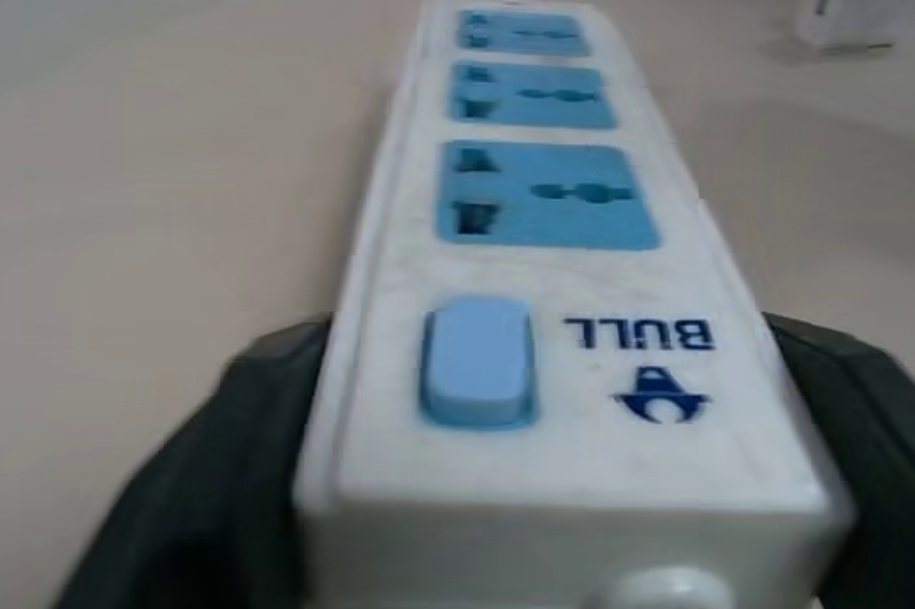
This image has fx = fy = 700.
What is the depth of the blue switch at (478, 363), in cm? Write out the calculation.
Actual size ≈ 1.2 cm
Endpoints: (423, 363), (532, 363)
Apparent size = 532 - 423 = 109 px
Depth = focal length · actual size / apparent size = 700 · 1.2 / 109 = 7.7 cm
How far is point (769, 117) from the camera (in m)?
0.24
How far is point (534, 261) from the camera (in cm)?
10.0
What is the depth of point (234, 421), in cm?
7.2
